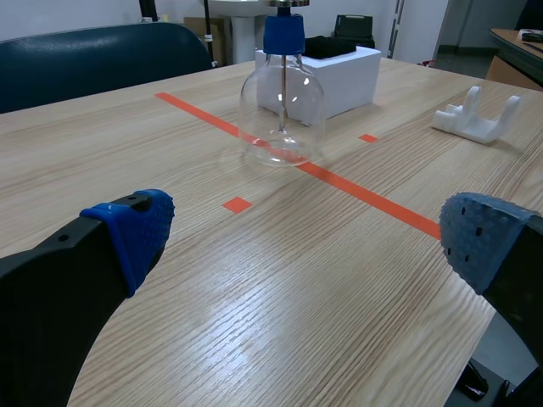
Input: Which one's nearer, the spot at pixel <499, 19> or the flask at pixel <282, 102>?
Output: The flask at pixel <282, 102>.
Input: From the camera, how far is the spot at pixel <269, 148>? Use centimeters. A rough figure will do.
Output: Around 35cm.
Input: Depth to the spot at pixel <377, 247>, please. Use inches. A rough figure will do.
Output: Around 11in.
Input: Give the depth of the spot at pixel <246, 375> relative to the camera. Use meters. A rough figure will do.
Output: Around 0.19m.
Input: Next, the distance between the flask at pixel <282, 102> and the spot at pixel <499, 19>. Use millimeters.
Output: Around 4578mm.
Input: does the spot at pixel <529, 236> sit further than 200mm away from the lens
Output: No.
